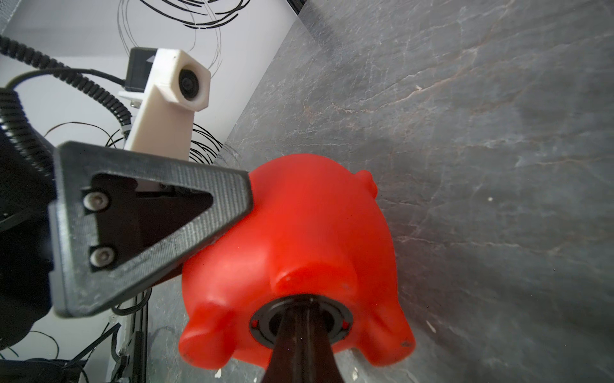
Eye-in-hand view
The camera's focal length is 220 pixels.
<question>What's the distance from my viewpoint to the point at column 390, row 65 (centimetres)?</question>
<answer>21.8</answer>
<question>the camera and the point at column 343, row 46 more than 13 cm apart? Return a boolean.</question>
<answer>True</answer>
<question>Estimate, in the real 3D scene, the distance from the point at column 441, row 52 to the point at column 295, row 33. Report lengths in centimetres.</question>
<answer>39.0</answer>
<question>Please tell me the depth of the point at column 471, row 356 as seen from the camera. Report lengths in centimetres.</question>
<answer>9.8</answer>
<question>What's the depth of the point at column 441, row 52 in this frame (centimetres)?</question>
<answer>18.1</answer>
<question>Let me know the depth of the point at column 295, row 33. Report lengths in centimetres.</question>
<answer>47.7</answer>
